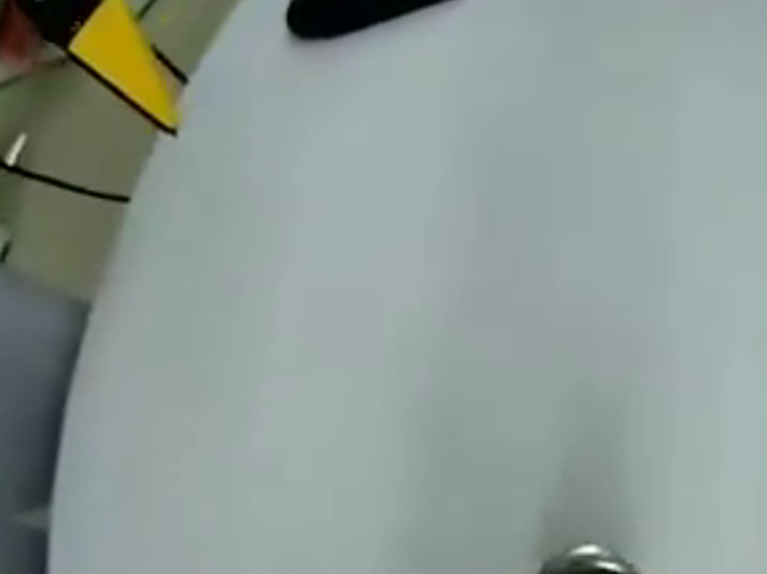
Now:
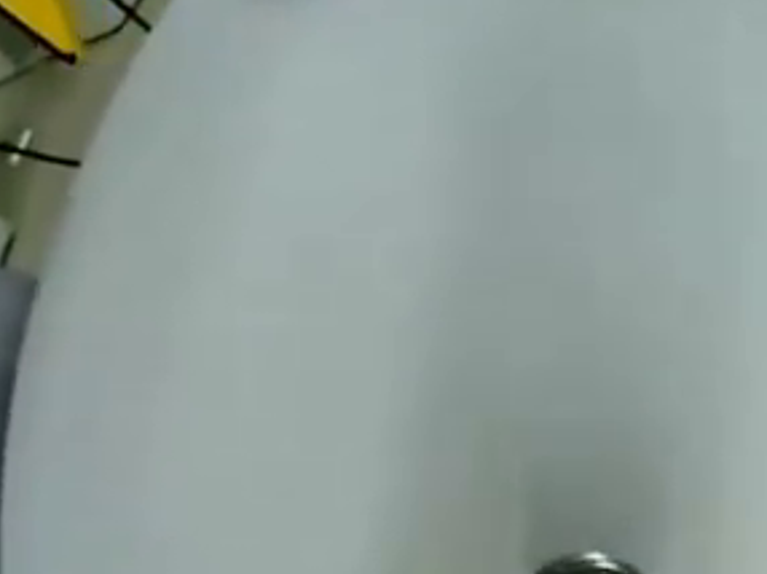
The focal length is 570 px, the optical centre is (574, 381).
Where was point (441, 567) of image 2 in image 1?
[463, 565]
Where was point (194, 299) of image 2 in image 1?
[248, 336]
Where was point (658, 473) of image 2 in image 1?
[638, 493]
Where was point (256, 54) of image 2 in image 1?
[296, 115]
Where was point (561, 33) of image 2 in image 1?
[567, 117]
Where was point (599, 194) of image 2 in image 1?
[596, 265]
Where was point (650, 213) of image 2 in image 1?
[637, 282]
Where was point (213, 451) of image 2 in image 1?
[267, 468]
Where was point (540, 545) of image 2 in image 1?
[540, 548]
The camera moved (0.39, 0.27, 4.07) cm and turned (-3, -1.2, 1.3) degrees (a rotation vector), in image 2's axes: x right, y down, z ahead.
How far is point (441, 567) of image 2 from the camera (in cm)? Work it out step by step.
In image 1: (463, 565)
Lens distortion: too large to triangulate
Estimated depth ≈ 14.7 cm
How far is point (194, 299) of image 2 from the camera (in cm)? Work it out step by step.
In image 1: (248, 336)
Lens distortion: too large to triangulate
Estimated depth ≈ 16.7 cm
